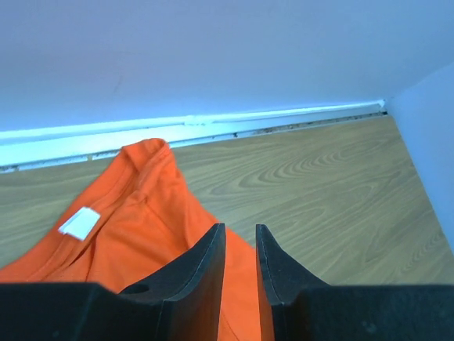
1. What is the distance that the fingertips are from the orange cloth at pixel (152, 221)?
Around 19.5 cm to the orange cloth at pixel (152, 221).
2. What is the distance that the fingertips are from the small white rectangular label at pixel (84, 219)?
Around 19.7 cm to the small white rectangular label at pixel (84, 219).
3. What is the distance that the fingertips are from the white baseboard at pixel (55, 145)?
Around 24.7 cm to the white baseboard at pixel (55, 145).
